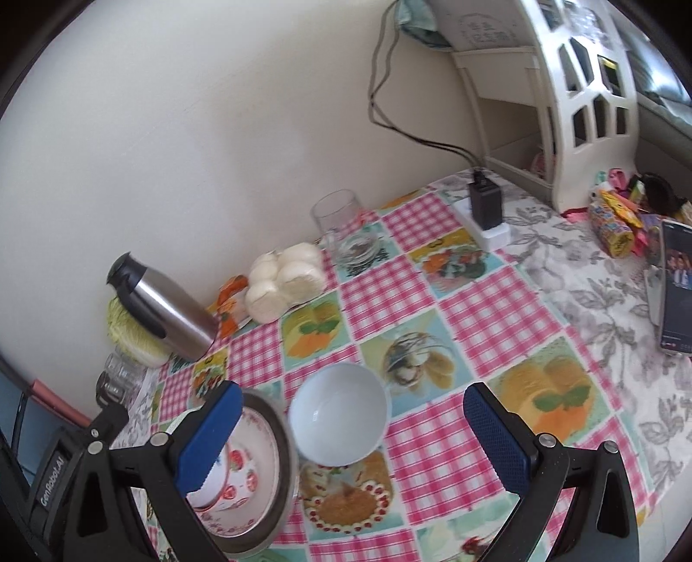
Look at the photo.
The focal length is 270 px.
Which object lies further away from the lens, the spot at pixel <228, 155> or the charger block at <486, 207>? spot at pixel <228, 155>
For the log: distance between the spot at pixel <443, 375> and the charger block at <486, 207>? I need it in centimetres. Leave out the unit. 23.4
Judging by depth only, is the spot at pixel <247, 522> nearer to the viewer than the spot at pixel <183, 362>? yes
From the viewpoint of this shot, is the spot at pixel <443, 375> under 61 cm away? yes
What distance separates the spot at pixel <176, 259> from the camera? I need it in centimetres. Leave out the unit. 55.9
